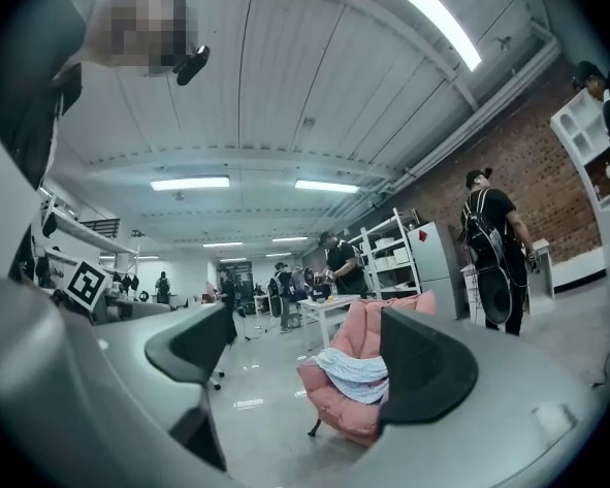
Need depth of the surface at column 438, row 216 from the camera. [feet]
7.6
Estimate the distance that separates the surface at column 307, row 126 and the surface at column 187, row 230. [feet]
13.4
depth from camera for the surface at column 436, row 234
[feet]
6.4
Between the surface at column 293, row 120 and the surface at column 216, row 202, which is at greater depth?
surface at column 216, row 202
please estimate depth for the surface at column 187, row 230
[feet]
12.2
Depth reading at the surface at column 307, row 126 in feet?
5.2
